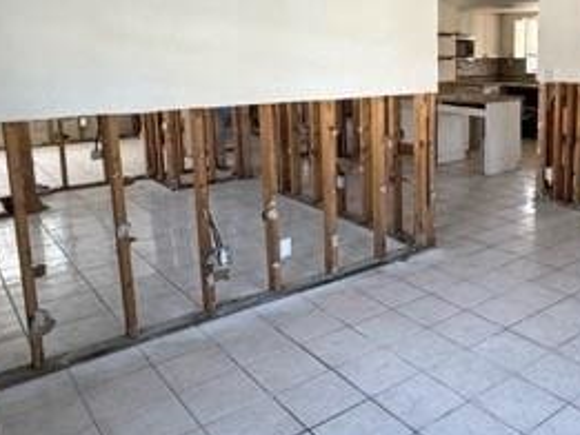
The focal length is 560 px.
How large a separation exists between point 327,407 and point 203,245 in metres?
1.36

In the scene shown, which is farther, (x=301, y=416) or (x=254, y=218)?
(x=254, y=218)

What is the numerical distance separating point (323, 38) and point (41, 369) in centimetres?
239

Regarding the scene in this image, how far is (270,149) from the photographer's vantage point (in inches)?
146

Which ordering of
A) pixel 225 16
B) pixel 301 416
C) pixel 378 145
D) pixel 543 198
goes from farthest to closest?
pixel 543 198
pixel 378 145
pixel 225 16
pixel 301 416

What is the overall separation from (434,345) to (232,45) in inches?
81.9

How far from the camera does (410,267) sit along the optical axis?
4218 mm

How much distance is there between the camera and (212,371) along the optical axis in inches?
126

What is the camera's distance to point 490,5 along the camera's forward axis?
7246mm

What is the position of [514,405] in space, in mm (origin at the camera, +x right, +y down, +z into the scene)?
(1039, 853, 2534)

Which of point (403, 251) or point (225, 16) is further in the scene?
point (403, 251)

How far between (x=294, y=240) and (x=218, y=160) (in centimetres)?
307

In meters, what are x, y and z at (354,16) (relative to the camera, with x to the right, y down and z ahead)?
(0.45, -1.38, 3.72)

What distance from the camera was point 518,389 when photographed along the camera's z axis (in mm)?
2630

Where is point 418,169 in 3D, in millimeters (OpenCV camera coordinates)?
(1021, -379, 4270)

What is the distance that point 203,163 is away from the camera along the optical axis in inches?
138

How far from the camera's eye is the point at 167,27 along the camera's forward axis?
127 inches

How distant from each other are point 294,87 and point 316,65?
215 millimetres

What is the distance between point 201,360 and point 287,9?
208cm

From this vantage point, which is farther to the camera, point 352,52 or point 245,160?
point 245,160

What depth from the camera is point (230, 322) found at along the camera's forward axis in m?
3.70

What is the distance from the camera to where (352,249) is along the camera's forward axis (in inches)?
184

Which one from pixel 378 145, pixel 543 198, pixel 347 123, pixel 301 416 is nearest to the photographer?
pixel 301 416
